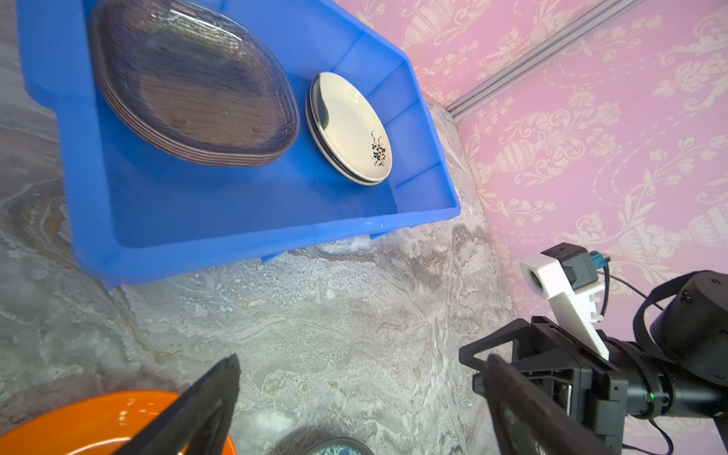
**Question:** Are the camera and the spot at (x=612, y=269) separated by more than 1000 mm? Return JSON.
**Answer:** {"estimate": false}

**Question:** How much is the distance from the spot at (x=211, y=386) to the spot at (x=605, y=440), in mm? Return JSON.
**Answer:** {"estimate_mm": 284}

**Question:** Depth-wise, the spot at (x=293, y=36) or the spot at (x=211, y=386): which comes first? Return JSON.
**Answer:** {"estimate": "spot at (x=211, y=386)"}

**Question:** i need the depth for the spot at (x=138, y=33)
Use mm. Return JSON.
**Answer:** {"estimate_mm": 195}

